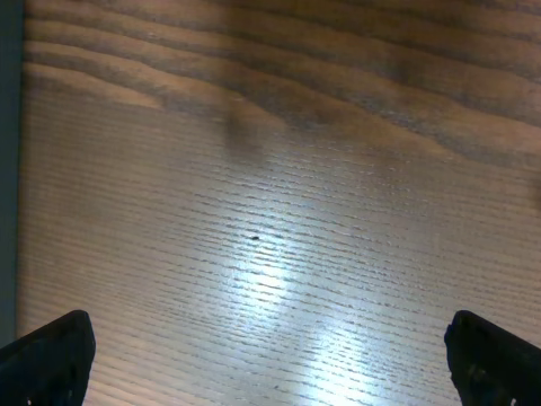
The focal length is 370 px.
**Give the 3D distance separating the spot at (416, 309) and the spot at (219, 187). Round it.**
11 cm

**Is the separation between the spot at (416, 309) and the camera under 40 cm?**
yes

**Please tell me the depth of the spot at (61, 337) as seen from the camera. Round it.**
8 cm

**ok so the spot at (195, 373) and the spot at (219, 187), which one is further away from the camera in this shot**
the spot at (195, 373)

